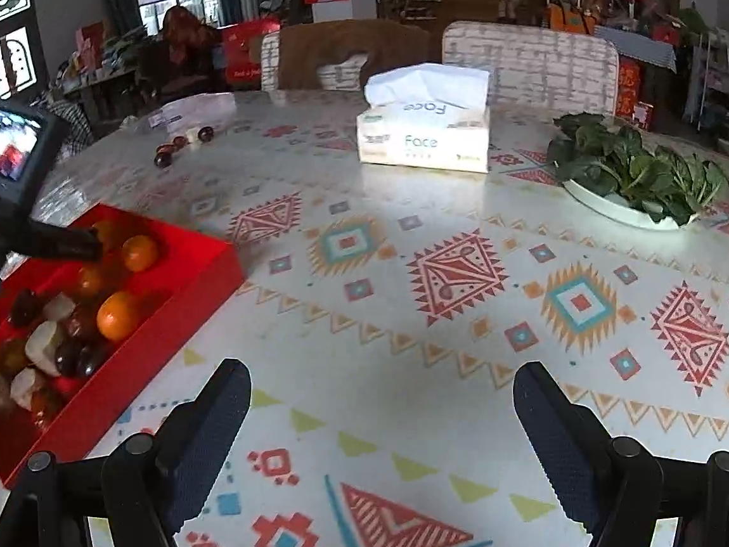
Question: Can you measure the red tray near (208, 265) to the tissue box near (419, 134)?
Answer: approx. 9.7 inches

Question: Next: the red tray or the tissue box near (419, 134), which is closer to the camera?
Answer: the red tray

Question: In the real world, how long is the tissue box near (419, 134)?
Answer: approx. 5.4 inches

